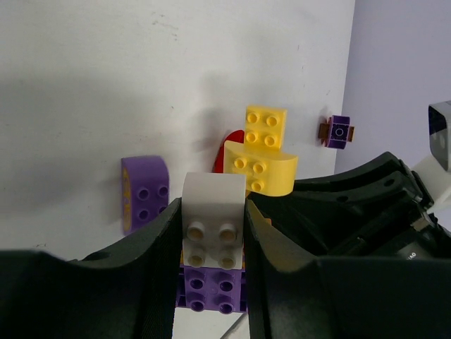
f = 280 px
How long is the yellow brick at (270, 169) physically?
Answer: The estimated length of the yellow brick at (270, 169) is 5.6 cm.
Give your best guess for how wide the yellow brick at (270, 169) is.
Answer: To fit around the yellow brick at (270, 169), the fingers should spread 3.2 cm.
